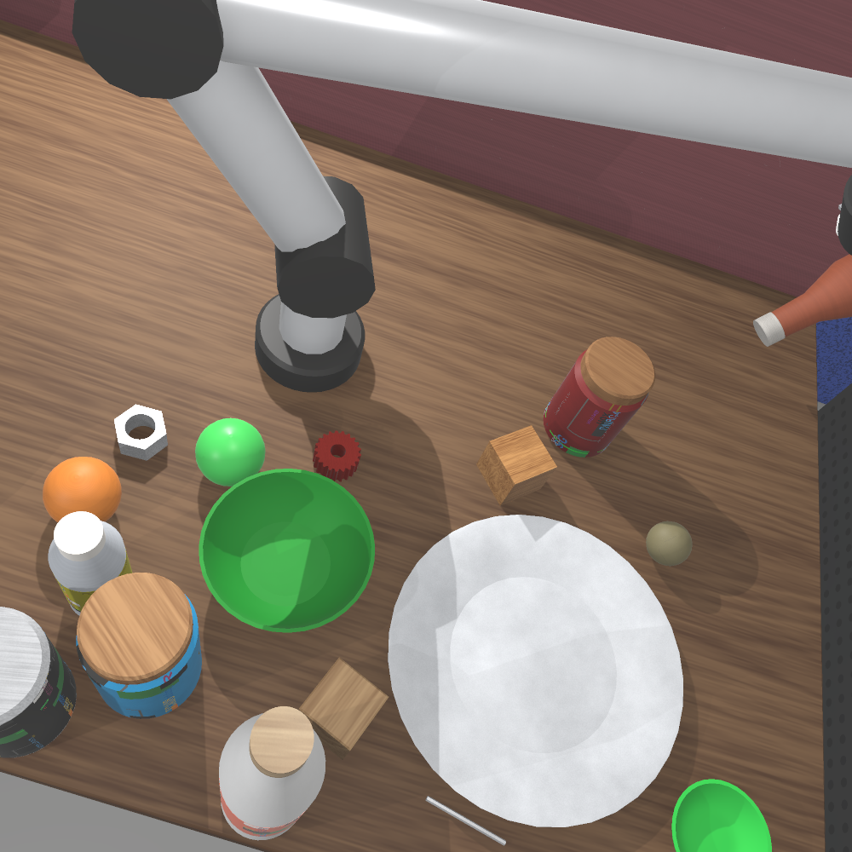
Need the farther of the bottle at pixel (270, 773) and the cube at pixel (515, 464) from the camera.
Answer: cube
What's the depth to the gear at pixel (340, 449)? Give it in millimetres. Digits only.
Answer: 716
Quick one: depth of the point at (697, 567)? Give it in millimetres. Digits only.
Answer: 746
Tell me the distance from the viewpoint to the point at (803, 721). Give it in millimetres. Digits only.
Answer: 692
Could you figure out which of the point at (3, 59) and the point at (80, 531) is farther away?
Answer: point at (3, 59)
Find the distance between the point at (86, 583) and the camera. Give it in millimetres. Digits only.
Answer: 545
